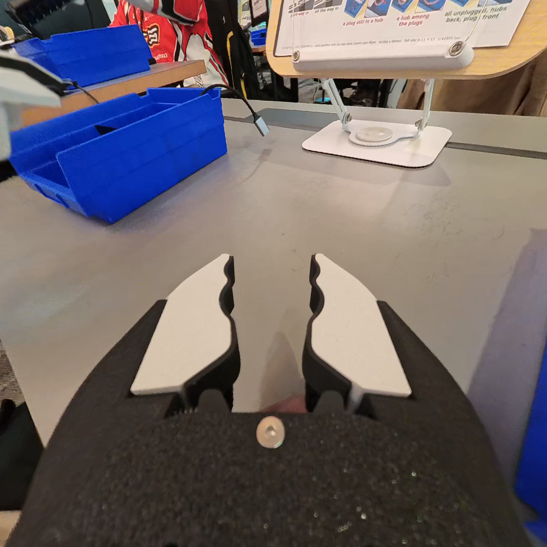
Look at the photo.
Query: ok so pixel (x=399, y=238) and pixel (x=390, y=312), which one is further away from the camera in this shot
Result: pixel (x=399, y=238)
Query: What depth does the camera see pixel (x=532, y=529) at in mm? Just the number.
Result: 108
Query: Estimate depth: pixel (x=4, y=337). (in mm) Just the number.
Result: 222
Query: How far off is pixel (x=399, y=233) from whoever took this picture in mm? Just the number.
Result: 255
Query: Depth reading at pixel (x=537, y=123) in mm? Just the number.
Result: 391
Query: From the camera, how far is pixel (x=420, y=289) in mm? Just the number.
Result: 204
